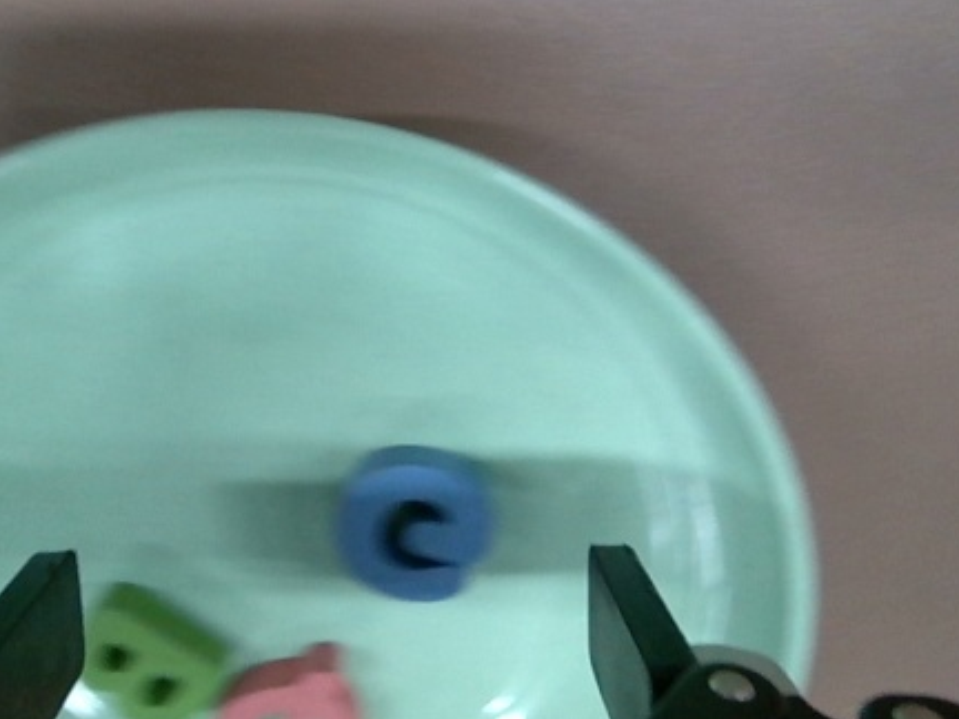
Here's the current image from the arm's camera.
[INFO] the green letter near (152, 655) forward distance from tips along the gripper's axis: 1.2cm
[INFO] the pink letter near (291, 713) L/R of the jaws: left
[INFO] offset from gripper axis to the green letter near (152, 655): left 3.9cm, then down 2.7cm
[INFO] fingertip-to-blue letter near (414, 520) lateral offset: right 1.5cm
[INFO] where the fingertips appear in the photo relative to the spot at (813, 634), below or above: above
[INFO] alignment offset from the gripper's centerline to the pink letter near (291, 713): left 1.0cm, then down 4.2cm
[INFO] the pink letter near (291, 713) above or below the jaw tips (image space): below
